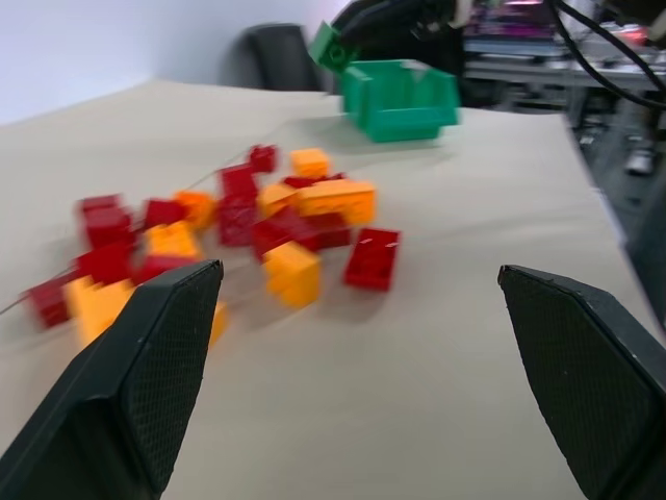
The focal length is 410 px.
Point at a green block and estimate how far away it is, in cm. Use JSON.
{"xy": [329, 54], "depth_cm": 35.5}
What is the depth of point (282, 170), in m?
0.46
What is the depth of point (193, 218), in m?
0.33
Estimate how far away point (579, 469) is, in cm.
7.0
